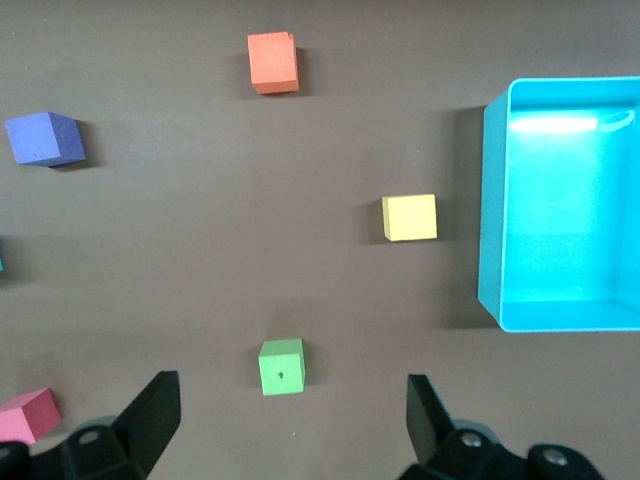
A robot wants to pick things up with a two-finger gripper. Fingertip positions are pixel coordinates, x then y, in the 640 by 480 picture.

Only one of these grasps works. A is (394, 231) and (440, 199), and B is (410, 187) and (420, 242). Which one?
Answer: B

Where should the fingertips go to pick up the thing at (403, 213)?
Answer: [[378, 218], [437, 214]]

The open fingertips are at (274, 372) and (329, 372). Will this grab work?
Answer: No

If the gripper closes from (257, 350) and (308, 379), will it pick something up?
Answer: Yes

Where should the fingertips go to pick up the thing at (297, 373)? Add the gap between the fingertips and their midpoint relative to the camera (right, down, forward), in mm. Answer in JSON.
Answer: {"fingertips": [[257, 367], [310, 362]], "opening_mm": 81, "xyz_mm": [-59, 189, 592]}

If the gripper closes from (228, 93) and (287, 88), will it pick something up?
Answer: No

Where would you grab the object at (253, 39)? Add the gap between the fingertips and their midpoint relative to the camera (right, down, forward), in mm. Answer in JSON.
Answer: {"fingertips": [[246, 69], [304, 62]], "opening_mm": 81, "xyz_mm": [-65, -243, 532]}

